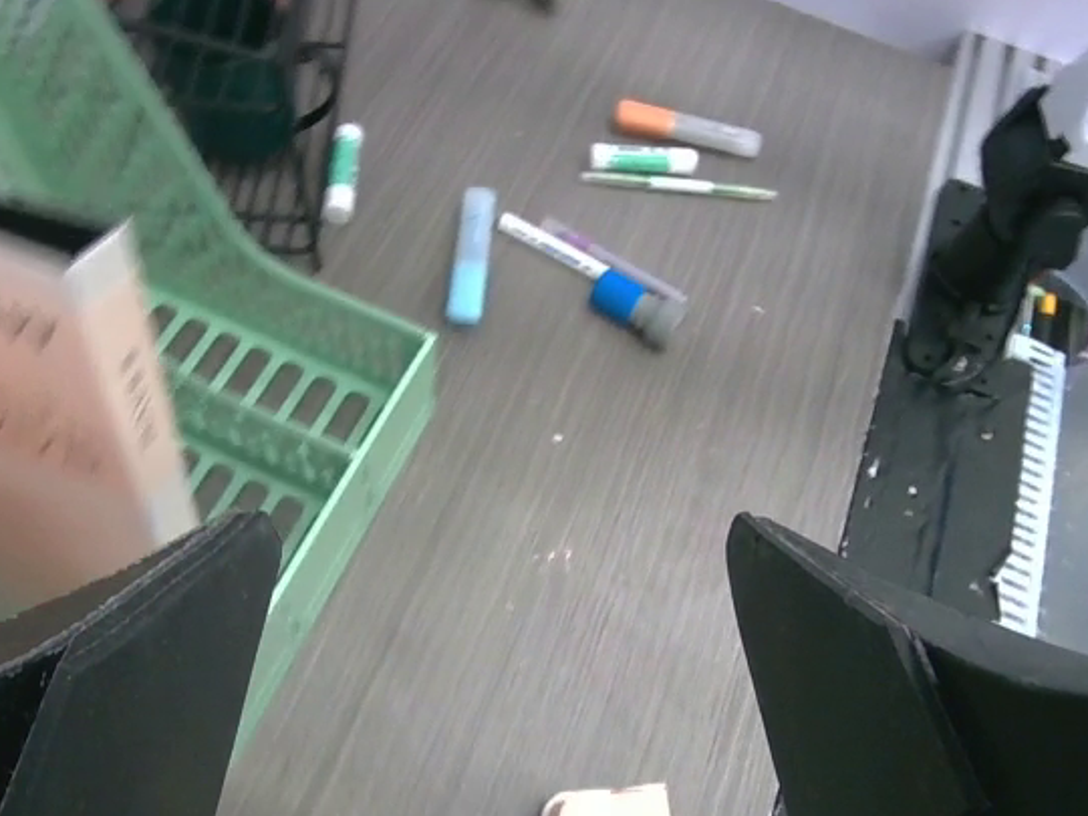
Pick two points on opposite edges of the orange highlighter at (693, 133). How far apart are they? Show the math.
Actual size ≈ 12.0 cm
Edge pixels: (614, 113), (759, 150)
Size in pixels = sqrt((759 - 614)^2 + (150 - 113)^2) = 150 px
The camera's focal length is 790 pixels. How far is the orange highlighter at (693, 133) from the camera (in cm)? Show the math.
Distance = focal length * actual size / size in pixels = 790 * 12.0 / 150 = 63.2 cm
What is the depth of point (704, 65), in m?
0.68
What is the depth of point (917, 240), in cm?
61.9
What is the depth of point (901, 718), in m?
0.08
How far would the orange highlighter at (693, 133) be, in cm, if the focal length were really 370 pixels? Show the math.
Distance = focal length * actual size / size in pixels = 370 * 12.0 / 150 = 29.6 cm
